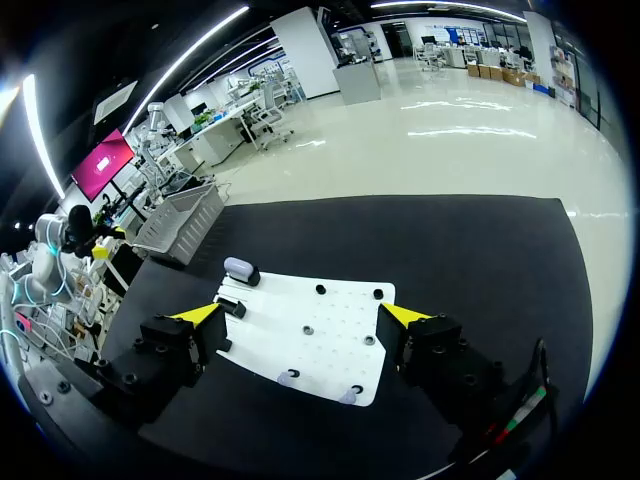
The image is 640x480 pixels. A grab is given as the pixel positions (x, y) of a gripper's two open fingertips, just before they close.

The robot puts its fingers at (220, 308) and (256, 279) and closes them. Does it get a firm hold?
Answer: No

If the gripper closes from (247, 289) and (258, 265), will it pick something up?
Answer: Yes

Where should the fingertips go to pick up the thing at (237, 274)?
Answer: [[233, 292], [258, 258]]

